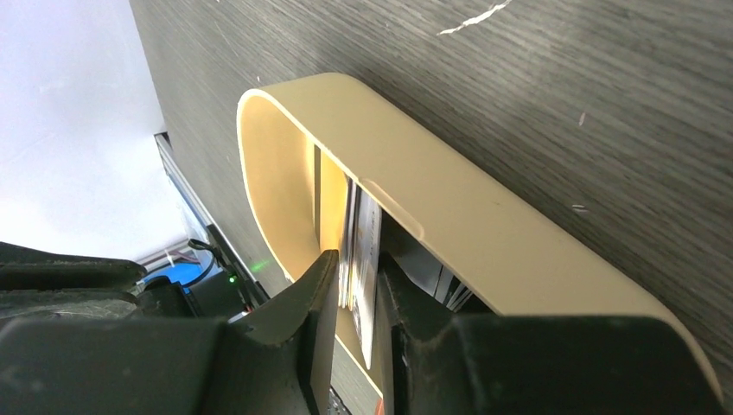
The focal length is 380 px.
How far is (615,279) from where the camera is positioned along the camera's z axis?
0.09 meters

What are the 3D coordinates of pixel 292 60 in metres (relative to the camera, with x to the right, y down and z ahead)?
(-0.036, -0.078, 0.192)

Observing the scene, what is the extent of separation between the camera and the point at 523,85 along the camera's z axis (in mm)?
103

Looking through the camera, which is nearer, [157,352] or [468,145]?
[157,352]

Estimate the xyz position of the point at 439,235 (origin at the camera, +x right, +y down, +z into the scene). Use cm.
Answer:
(1.9, 0.6, 9.4)

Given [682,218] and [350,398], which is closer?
[682,218]

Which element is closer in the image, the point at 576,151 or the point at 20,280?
the point at 576,151

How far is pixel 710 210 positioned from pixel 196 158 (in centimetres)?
47.2

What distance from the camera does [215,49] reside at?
26.7 cm

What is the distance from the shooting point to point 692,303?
0.09 m

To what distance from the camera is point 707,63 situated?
0.07 metres

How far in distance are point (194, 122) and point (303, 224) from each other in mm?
265

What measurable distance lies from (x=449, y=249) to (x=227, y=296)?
0.44m

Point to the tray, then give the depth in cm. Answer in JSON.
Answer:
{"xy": [450, 208], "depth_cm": 10.1}

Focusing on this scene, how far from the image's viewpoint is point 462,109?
4.79 inches

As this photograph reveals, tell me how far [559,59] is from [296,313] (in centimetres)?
8.9

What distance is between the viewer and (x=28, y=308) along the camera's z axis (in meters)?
0.17

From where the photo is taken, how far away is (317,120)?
0.401ft
